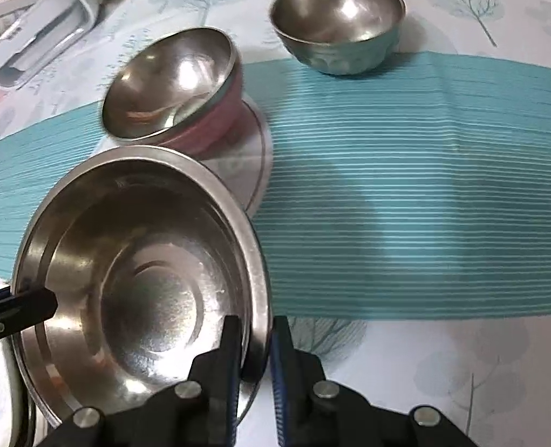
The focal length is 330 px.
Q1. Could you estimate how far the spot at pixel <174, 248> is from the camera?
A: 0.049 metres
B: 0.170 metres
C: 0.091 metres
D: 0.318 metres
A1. B

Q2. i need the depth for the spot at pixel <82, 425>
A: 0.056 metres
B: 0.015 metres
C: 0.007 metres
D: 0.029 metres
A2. A

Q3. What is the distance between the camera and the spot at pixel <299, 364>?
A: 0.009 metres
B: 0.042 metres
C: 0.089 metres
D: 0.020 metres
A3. C

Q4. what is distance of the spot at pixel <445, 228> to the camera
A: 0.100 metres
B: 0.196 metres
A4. B

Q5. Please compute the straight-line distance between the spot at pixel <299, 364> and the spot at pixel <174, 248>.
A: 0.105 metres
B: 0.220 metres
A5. A

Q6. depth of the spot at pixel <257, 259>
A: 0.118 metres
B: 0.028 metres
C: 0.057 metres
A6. A

